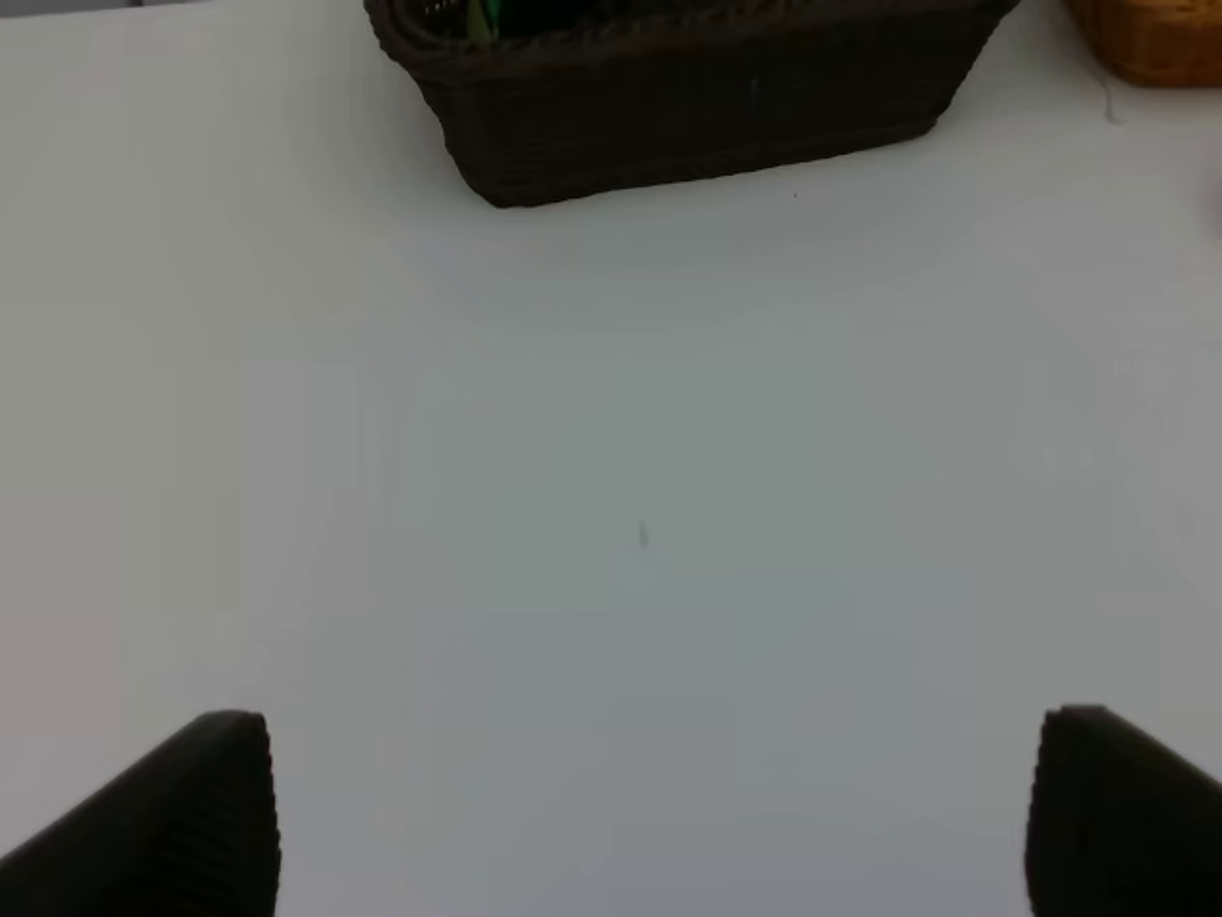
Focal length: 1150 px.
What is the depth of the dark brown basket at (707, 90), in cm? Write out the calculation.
Real span ≈ 24.6 cm
Edge pixels: (428, 103), (948, 103)
Span in the image = 948 - 428 = 520 px
Depth = focal length * real span / span in the image = 1150 * 24.6 / 520 = 54.4 cm
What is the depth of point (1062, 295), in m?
0.53
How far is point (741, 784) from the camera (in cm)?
39.3
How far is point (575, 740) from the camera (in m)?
0.40
